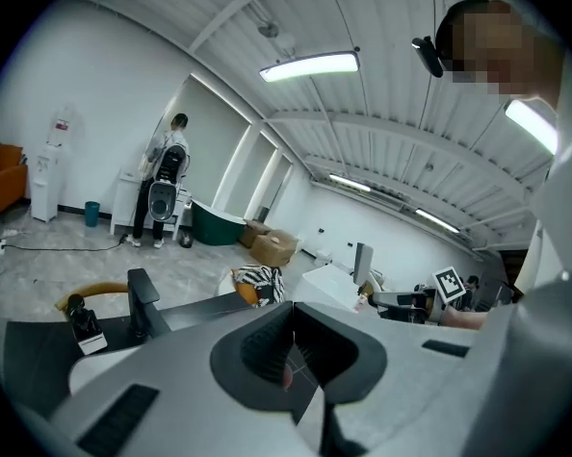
**Going by depth from the camera, is the spot at (238, 115) the nearer one relative to the spot at (299, 167)?**
yes

**From the camera, how far is the spot at (254, 276)? Roughly is fine. Spell it out.**
one hundred thirty-five centimetres

**Are the camera and the spot at (299, 252) separated by more than 300 centimetres?**
yes

**At what distance from the camera does the spot at (350, 266) appear? Roughly is fine. Spell it out.**
four hundred eighteen centimetres

